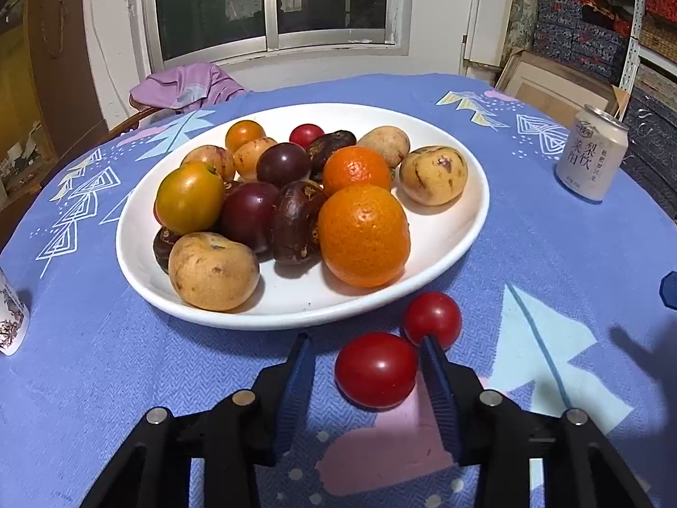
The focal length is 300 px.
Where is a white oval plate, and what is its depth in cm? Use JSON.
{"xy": [304, 295], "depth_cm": 14.8}
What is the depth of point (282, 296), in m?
0.147
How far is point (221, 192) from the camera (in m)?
0.137
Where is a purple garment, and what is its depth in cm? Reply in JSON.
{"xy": [185, 88], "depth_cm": 70.2}
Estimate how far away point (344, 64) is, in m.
1.063
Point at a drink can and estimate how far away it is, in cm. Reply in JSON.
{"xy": [596, 145], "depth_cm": 20.2}
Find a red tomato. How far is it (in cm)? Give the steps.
Pixel: (377, 365)
Edge pixels: (335, 363), (415, 377)
Apparent span = √((415 - 335)² + (377 - 363)²) = 81 px
True span ≈ 3.1 cm
Depth = focal length × true span / apparent span = 300 × 3.1 / 81 = 11.5 cm
